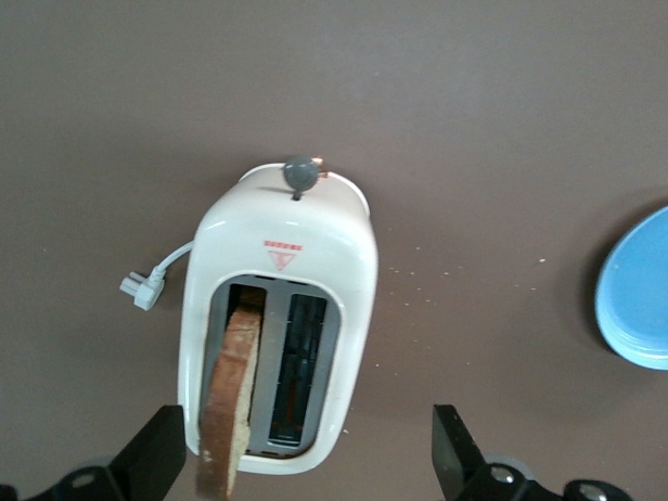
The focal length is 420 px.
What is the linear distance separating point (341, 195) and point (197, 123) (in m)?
0.170

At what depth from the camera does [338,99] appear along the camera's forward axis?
15.49 inches

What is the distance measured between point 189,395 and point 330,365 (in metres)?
0.105

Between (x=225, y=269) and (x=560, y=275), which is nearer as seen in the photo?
(x=225, y=269)

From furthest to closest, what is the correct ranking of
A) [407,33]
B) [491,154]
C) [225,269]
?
[491,154] → [407,33] → [225,269]

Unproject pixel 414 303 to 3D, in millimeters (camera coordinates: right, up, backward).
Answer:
(88, -58, -459)

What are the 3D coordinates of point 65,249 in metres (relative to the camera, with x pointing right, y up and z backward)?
(-0.280, 0.001, -0.436)

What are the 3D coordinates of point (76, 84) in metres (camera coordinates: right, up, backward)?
(-0.237, 0.153, -0.386)

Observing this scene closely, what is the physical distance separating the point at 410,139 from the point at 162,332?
13.26 inches

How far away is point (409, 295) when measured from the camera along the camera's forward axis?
45.6 centimetres

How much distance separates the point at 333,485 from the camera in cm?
53.9

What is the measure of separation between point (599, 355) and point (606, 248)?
0.132 m

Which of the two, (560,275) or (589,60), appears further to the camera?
(560,275)

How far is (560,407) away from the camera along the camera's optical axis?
504 mm

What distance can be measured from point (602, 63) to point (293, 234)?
1.120 ft

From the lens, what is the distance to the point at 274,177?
0.329 meters

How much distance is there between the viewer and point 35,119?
0.396 metres

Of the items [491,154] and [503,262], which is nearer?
[491,154]

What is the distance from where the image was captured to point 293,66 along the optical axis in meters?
0.384

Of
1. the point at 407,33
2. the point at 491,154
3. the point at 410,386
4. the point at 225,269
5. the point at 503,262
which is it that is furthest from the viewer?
the point at 410,386

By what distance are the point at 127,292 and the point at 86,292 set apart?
2.15 inches

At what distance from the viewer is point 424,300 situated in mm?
458

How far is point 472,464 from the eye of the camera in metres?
0.113
